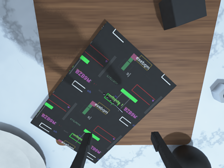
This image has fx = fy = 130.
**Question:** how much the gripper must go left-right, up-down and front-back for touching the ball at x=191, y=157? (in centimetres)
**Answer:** Right 12.8 cm, down 9.0 cm, forward 5.3 cm.

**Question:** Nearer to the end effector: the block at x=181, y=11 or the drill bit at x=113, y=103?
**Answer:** The drill bit.

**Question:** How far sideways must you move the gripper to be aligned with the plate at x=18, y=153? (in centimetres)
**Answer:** Left 21.0 cm.

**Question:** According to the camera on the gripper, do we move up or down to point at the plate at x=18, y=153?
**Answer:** Down.

